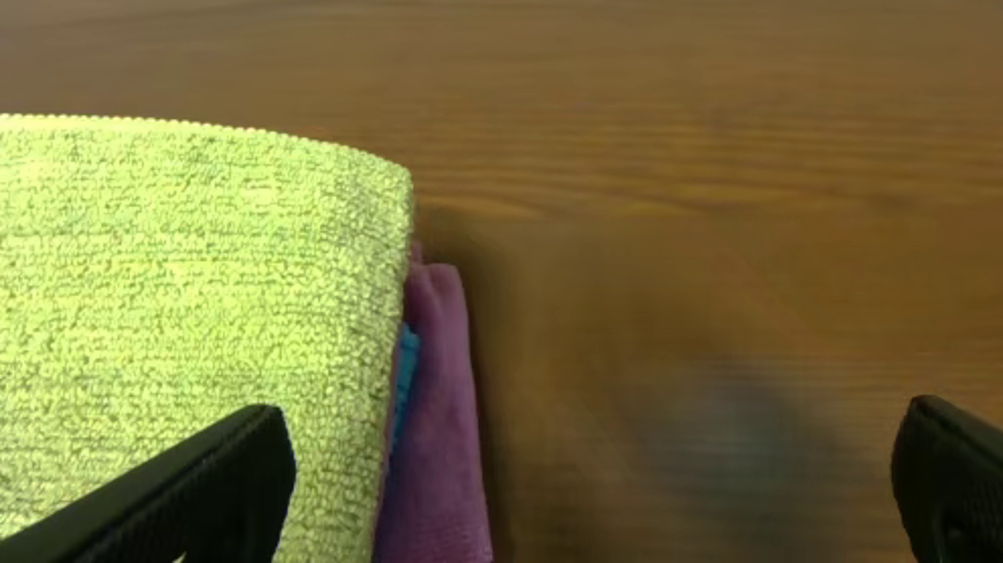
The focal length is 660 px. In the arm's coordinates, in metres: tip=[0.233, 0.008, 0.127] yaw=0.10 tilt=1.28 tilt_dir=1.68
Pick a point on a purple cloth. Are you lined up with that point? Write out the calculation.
Purple cloth: pixel (434, 523)
Going straight down, the gripper lands: below the picture
Offset right in the picture ≈ -0.047 m
Offset up in the picture ≈ 0.032 m
Picture right, in the arm's axes = (cos(yaw), sin(yaw)) = (cos(0.10), sin(0.10)) = (0.995, 0.100)
Picture up, in the arm's axes = (-sin(yaw), cos(yaw)) = (-0.100, 0.995)
Move = offset right × picture right + offset up × picture up = -0.047 × (0.995, 0.100) + 0.032 × (-0.100, 0.995) = (-0.050, 0.027) m
Goal = tip + move = (0.233, 0.008) + (-0.050, 0.027) = (0.183, 0.035) m
Length of the move = √((-0.050)² + 0.027²) = 0.057 m
Lined up (within 0.02 m)? 0.057 ≥ 0.02, so no
